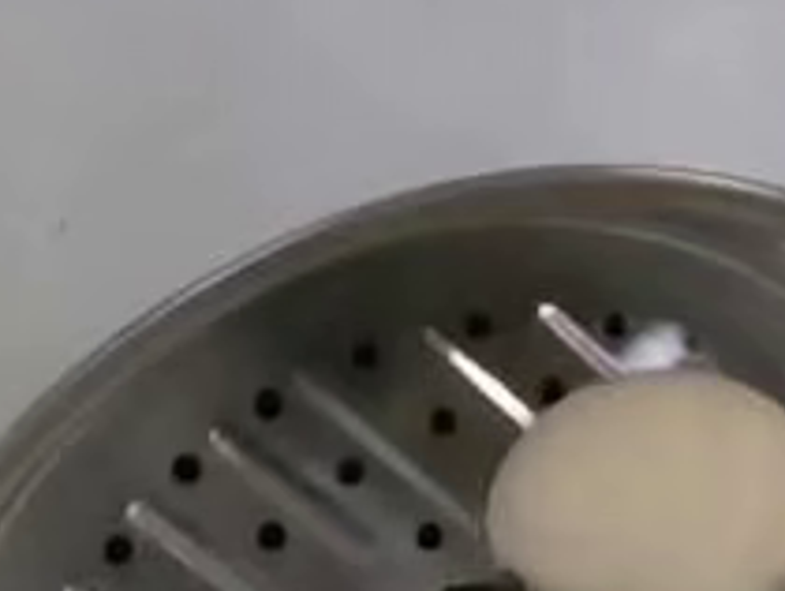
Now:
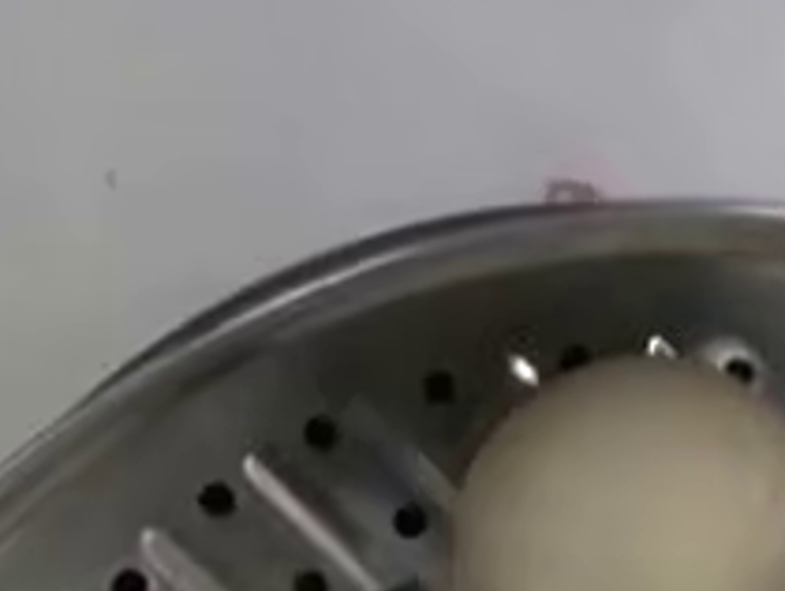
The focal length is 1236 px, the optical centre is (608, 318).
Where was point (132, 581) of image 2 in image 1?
[120, 546]
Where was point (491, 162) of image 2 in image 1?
[400, 181]
